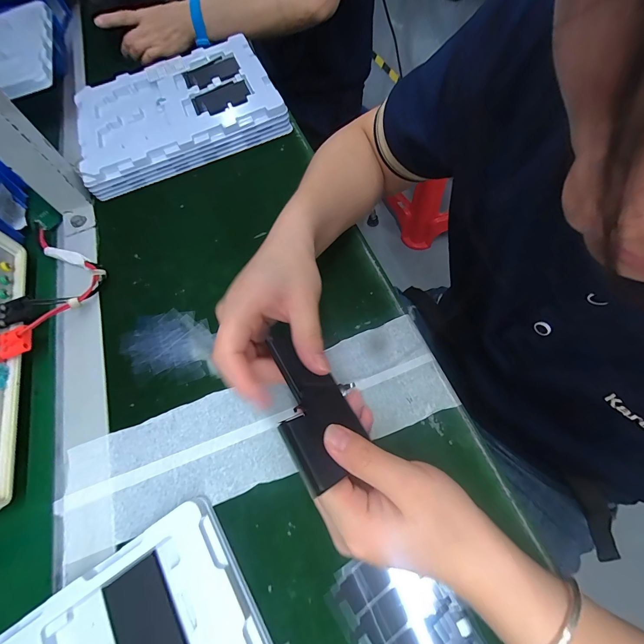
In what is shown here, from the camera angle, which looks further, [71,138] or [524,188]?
[71,138]

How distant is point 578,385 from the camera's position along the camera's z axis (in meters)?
0.23

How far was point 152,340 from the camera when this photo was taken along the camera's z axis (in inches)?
12.81

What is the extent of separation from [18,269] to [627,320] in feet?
1.81

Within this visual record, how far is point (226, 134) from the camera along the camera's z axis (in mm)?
411

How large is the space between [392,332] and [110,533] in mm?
288

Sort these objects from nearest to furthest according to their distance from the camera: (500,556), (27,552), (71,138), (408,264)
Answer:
(500,556)
(27,552)
(71,138)
(408,264)

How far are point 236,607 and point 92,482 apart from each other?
159 millimetres

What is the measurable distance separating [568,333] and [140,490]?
0.36m

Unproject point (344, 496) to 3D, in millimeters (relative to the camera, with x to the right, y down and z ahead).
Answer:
(12, 92, 167)

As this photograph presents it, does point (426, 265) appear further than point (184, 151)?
Yes

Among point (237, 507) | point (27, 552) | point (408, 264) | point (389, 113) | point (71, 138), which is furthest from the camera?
point (408, 264)

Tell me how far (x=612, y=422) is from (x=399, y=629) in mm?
198

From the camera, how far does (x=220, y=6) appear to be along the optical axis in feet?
1.54

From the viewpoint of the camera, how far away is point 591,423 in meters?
0.23

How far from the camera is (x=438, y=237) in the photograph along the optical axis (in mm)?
1147

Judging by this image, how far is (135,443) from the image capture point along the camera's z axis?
0.28 metres

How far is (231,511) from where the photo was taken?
251 mm

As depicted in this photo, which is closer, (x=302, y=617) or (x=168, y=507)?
(x=302, y=617)

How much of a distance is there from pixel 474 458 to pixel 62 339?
16.51 inches

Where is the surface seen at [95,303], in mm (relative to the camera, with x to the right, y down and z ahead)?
(-244, -19, 342)

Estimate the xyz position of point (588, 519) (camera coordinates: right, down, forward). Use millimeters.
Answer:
(335, 248, 398)

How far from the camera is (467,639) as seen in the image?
0.20 meters
